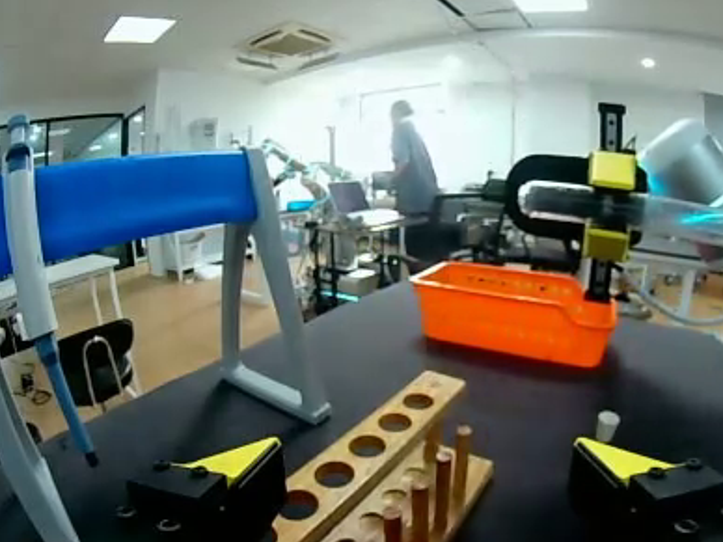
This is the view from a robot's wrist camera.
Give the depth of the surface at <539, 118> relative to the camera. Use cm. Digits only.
463.8

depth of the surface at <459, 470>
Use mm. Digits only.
246

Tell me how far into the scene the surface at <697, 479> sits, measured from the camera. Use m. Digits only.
0.054

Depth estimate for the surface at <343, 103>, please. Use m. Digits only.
6.306

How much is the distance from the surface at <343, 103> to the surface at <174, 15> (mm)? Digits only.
3927

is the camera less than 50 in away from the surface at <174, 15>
No.

